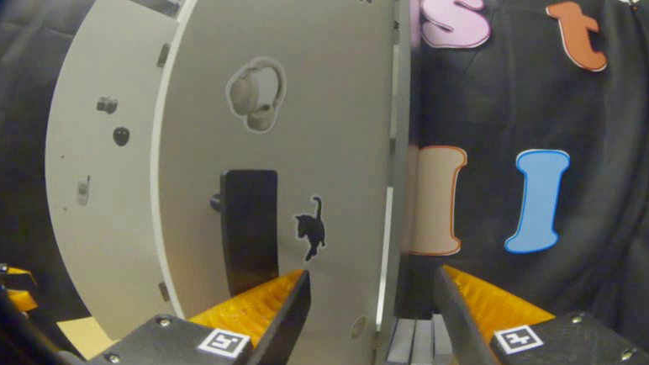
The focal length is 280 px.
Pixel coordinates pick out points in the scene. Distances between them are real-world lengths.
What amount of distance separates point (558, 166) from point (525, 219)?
0.185 m

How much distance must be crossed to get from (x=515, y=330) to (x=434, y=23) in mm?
766

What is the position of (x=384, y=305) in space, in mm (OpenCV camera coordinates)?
(77, 199, 337)

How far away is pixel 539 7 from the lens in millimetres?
412

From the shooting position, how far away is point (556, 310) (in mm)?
523

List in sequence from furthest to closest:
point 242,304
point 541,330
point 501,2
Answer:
1. point 501,2
2. point 242,304
3. point 541,330

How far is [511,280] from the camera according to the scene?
0.583m

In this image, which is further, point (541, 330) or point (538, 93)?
point (538, 93)

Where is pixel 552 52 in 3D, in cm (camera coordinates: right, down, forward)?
(58.7, -38.4, 43.3)

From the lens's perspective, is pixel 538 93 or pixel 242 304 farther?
pixel 538 93

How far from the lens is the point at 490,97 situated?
53.8 cm

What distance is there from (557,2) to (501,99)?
0.453 meters

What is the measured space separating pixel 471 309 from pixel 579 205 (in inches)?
28.20

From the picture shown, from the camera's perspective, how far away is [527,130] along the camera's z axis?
1.683 ft

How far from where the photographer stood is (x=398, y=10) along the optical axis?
0.295 meters

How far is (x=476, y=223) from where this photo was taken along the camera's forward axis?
0.606 metres

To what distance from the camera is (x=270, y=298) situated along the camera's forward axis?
0.119 metres

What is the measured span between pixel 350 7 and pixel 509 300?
31.3 centimetres

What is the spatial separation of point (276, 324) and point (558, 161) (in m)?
0.732

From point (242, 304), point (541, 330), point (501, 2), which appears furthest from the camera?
point (501, 2)

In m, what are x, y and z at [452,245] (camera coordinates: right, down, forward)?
(0.332, 0.199, 0.638)

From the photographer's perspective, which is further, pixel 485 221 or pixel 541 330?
pixel 485 221

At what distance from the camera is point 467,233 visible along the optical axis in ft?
2.031
